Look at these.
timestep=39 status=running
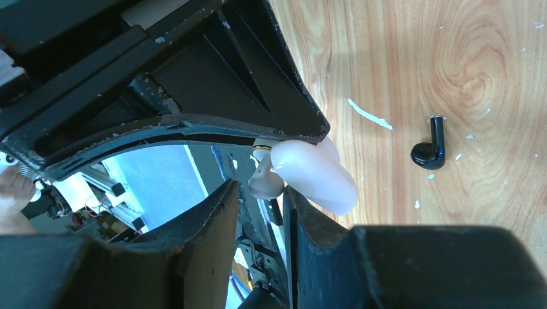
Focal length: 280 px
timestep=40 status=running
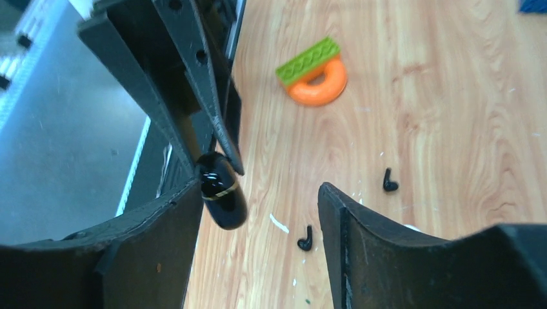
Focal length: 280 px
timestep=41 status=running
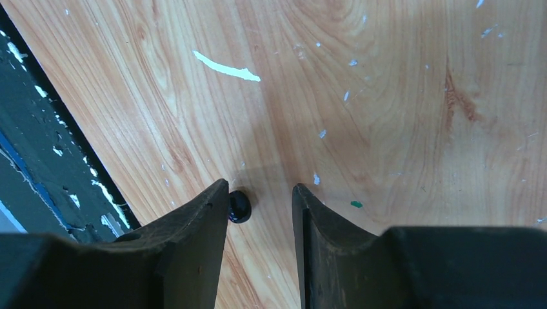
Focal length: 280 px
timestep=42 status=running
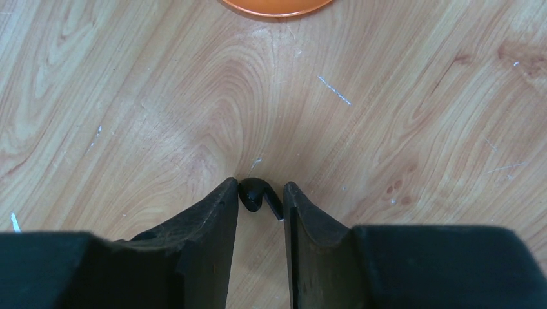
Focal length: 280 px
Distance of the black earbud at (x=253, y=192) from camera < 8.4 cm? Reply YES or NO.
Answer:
NO
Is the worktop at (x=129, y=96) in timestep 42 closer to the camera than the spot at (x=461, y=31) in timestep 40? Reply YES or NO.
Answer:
YES
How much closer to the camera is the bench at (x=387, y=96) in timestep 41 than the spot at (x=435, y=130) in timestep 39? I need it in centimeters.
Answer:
3.4
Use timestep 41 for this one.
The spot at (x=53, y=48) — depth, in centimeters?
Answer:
14.8
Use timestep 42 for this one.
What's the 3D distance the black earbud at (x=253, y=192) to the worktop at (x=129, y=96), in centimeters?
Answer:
8.2
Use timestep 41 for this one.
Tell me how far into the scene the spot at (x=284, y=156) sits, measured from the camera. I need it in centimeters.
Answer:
14.3
